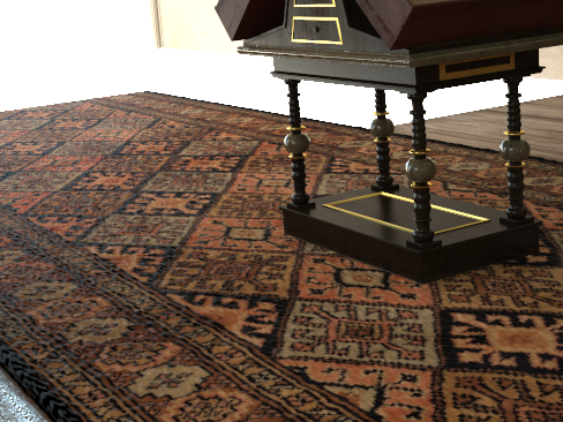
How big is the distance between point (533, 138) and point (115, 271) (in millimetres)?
4454

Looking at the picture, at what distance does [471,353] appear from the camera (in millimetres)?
4289

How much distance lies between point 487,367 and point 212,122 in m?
7.02

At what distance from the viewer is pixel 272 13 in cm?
592

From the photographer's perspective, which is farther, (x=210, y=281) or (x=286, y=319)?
(x=210, y=281)

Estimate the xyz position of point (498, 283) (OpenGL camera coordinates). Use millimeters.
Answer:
(1075, -355, -5150)

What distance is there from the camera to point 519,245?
5.50 meters

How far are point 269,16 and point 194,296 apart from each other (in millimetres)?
1760

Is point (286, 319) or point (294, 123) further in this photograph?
point (294, 123)

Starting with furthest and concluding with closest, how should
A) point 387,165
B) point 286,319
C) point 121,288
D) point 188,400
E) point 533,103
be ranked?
point 533,103, point 387,165, point 121,288, point 286,319, point 188,400

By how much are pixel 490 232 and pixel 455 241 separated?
24cm

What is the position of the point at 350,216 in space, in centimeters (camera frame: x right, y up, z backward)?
(39, -3, -591)

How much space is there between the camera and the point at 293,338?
4590 mm

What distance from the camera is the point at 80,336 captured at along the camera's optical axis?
15.7 feet

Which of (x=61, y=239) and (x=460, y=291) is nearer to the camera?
(x=460, y=291)

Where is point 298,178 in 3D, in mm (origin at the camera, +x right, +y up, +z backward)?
(99, 198, -6141)

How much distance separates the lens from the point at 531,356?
4.21 m

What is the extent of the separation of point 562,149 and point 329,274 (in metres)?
3.60

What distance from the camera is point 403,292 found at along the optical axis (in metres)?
5.10

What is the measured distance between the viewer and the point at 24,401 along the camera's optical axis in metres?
4.16

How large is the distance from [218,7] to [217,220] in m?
1.45

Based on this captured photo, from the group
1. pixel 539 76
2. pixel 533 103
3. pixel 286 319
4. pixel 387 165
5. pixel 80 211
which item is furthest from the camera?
pixel 539 76

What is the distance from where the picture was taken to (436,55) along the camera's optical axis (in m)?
4.79
